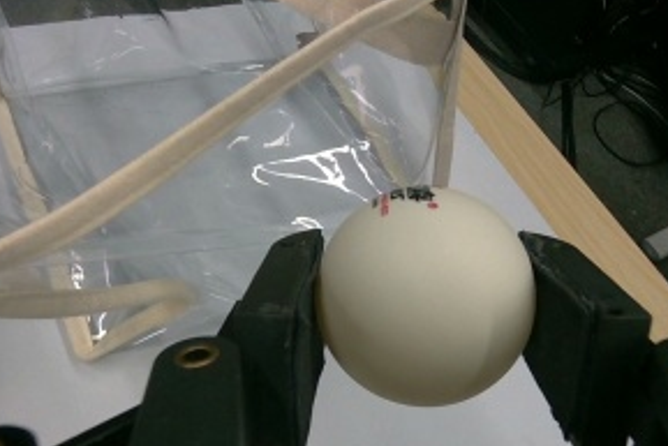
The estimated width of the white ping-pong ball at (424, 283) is 3.7 centimetres.
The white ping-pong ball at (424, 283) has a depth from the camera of 8.0 centimetres.
